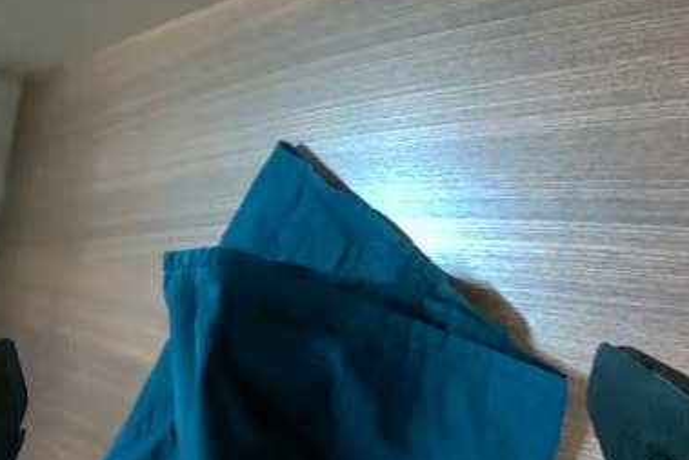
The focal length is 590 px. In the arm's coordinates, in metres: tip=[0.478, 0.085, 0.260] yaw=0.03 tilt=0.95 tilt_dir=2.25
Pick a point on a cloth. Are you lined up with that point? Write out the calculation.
Cloth: at (339, 375)
Spot straight below the gripper: (671, 340)
Gap right in the picture: about -0.196 m
Gap up in the picture: about -0.026 m
Picture right, in the arm's axes = (cos(yaw), sin(yaw)) = (cos(0.03), sin(0.03)) = (1.000, 0.030)
Picture up, in the arm's axes = (-sin(yaw), cos(yaw)) = (-0.030, 1.000)
Move = gap right * picture right + gap up * picture up = -0.196 * (1.000, 0.030) + (-0.026) * (-0.030, 1.000) = (-0.195, -0.032) m
New position = tip + move = (0.478, 0.085) + (-0.195, -0.032) = (0.283, 0.053) m
Length of the move = sqrt((-0.195)^2 + (-0.032)^2) = 0.198 m
Lined up (within 0.02 m)? 0.198 >= 0.02, so no
